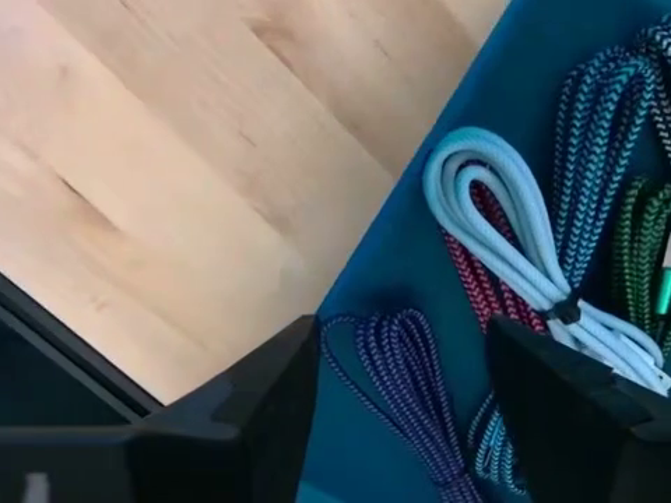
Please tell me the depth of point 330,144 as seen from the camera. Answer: 16 cm
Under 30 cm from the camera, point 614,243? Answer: yes
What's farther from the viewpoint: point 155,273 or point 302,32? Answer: point 155,273
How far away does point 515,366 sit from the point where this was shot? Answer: 9 cm
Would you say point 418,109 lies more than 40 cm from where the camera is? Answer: no
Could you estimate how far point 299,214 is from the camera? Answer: 17 cm
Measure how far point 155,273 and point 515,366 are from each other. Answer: 15 cm
